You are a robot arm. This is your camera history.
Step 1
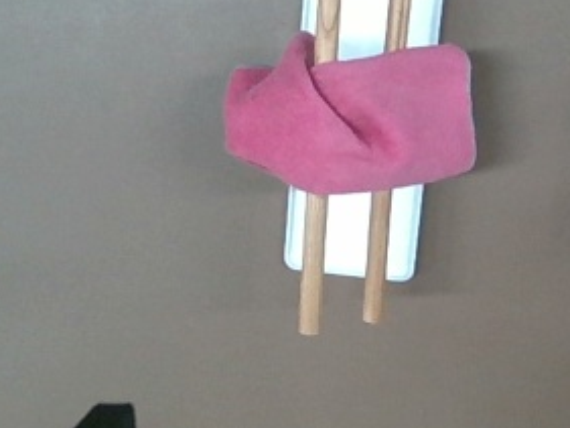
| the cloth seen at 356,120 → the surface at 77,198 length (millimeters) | 290 |
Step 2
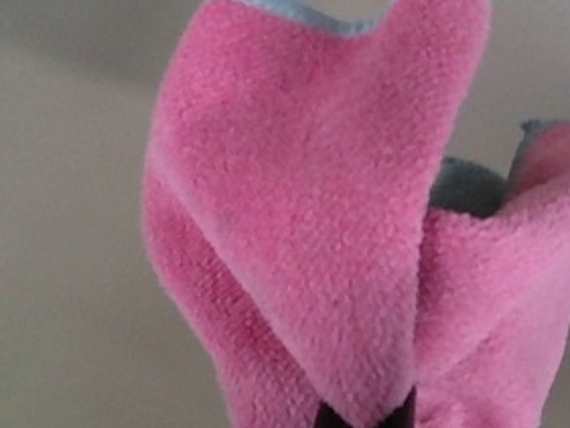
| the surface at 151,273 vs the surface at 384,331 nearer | surface at 384,331 |
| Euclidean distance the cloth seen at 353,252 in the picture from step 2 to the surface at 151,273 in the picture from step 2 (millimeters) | 427 |
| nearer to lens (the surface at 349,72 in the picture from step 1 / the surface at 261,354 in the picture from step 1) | surface at 349,72 in the picture from step 1 |
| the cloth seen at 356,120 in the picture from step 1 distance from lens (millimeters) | 480 |
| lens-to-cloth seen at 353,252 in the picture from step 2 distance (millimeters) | 136 |
